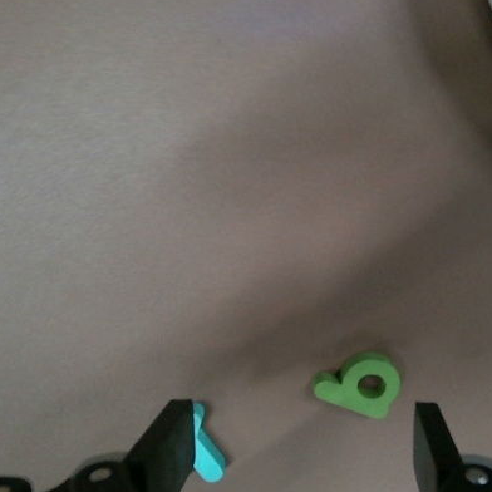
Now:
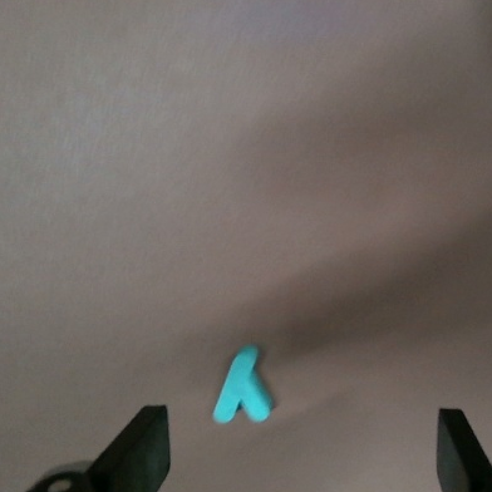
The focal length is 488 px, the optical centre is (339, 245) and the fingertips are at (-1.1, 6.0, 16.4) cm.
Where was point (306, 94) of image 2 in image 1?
[231, 108]
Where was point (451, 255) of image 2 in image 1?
[389, 268]
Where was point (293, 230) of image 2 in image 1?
[230, 251]
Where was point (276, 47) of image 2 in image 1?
[196, 61]
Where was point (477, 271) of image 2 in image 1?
[417, 283]
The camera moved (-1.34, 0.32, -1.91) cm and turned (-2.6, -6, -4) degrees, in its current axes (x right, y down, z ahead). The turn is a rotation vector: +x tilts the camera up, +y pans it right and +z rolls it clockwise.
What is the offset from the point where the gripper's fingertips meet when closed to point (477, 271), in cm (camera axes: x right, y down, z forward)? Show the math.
Same point in image 1: (417, 283)
Lens distortion: small
Without the rotation = (417, 283) rotated by (2.6, 6, 4) degrees = (468, 269)
Parallax in x = 468 - 477 = -9 px, too small to triangulate
Depth ≈ 20.2 cm
Right of the camera = (x - centre x) × depth / focal length = (477 - 339) × 20.2 / 488 = 5.7 cm
Down from the camera = (y - centre y) × depth / focal length = (271 - 245) × 20.2 / 488 = 1.1 cm
Offset = (right, down, depth) - fingertips = (5.7, 1.1, 20.2) - (-1.1, 6.0, 16.4) = (6.8, -4.9, 3.8) cm
Between the fingers? no
